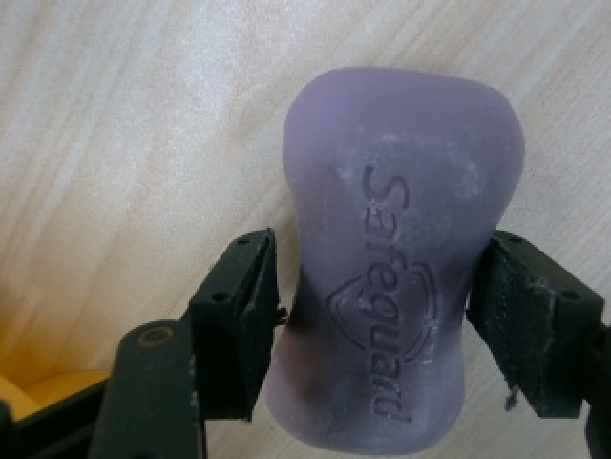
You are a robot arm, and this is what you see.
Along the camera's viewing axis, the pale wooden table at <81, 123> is 109 mm out.
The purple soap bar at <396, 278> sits 72 mm from the camera.
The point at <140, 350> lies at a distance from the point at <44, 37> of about 84 mm.
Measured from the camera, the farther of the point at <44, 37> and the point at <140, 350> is the point at <44, 37>.
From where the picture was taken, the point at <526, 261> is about 75 mm away.
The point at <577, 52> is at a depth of 95 mm.
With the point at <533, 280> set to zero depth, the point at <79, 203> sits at 46 mm.
